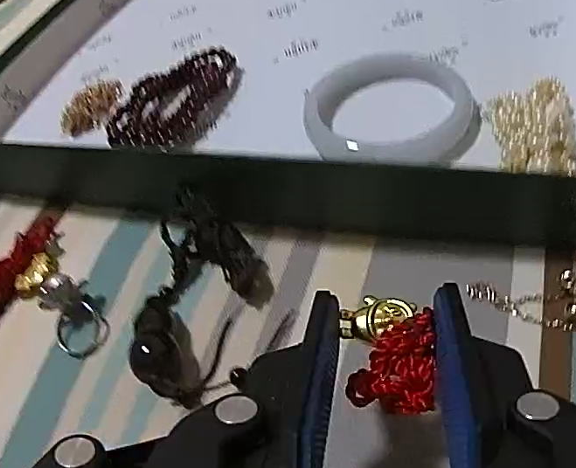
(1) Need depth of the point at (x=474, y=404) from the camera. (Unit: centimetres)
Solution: The point at (x=474, y=404) appears at a camera distance of 7.8 cm.
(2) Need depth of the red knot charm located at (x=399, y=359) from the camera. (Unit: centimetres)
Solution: The red knot charm located at (x=399, y=359) appears at a camera distance of 11.9 cm.
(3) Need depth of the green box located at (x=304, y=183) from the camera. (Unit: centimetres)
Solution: The green box located at (x=304, y=183) appears at a camera distance of 16.8 cm.
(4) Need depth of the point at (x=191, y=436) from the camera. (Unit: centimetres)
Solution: The point at (x=191, y=436) appears at a camera distance of 7.7 cm.
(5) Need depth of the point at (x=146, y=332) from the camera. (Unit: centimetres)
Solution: The point at (x=146, y=332) appears at a camera distance of 16.1 cm.
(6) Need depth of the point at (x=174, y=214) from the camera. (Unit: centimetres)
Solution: The point at (x=174, y=214) appears at a camera distance of 20.7 cm.
